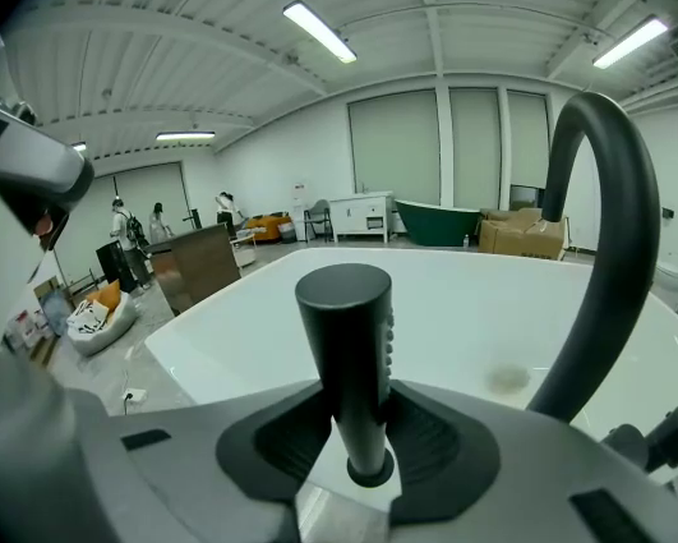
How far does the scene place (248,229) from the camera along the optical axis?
14.679 feet

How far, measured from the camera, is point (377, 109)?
2861 millimetres

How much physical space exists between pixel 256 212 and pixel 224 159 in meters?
1.871

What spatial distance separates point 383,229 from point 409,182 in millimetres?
1028

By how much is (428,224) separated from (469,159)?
1.435 metres

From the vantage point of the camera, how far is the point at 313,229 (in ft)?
13.242

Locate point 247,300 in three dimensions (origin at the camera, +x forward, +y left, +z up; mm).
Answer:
(537, 269, -83)

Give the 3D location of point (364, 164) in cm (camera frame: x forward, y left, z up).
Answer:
(335.9, -45.0, 201.9)

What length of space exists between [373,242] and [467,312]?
2.929 meters

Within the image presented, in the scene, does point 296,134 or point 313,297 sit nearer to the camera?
point 313,297

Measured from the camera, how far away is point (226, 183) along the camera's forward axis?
4.787 m

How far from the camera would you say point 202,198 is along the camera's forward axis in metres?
4.572

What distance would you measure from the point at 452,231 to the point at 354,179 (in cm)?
205.6

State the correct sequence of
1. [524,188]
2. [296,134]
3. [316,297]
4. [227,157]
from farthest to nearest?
[227,157]
[296,134]
[524,188]
[316,297]

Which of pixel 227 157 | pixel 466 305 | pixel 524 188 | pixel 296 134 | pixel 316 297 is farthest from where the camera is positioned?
pixel 227 157

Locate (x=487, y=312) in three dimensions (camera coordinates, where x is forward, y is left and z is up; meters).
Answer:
(0.397, -0.370, -0.100)

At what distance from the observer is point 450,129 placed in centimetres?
245.4

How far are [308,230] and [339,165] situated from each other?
142.6 centimetres

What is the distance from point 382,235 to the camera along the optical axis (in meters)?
3.472

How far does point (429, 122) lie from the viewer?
2.610 m

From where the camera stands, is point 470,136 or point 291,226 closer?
point 470,136

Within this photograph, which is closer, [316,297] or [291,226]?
[316,297]

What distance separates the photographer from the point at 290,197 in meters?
4.149
